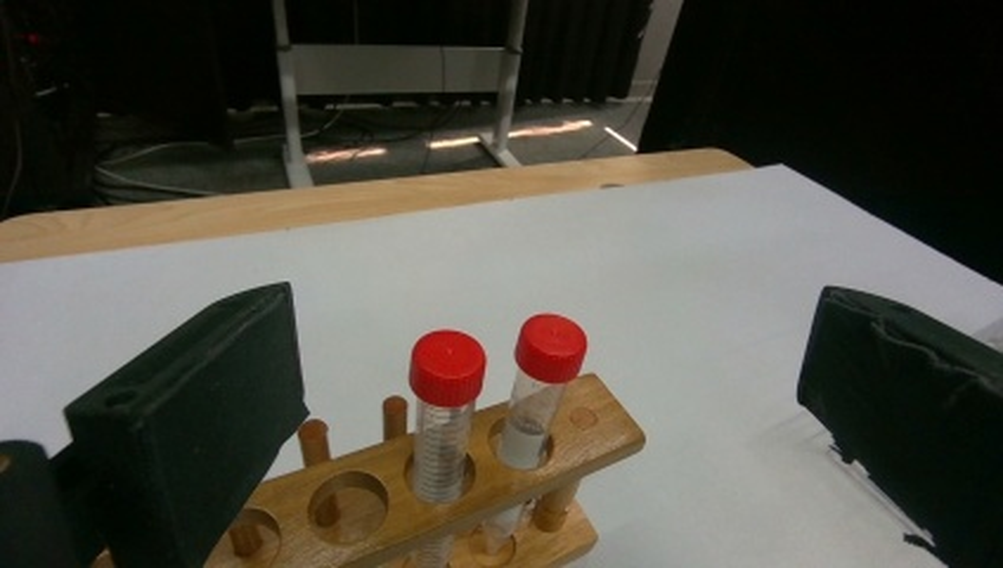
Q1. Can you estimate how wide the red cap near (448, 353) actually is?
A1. 1.9 centimetres

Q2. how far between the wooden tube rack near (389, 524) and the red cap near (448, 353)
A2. 5.5 centimetres

